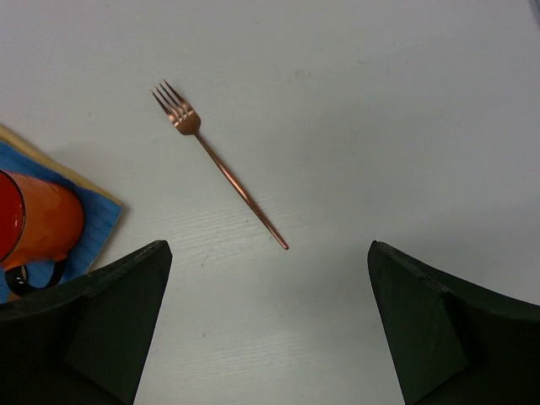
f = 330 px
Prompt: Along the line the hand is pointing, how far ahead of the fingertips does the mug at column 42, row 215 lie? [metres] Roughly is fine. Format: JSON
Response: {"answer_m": 0.10}

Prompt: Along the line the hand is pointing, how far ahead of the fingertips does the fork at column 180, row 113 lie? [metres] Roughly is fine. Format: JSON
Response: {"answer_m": 0.22}

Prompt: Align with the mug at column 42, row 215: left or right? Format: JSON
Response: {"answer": "left"}

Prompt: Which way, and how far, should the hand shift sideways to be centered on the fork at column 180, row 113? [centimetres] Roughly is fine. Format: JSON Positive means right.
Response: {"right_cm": -9}

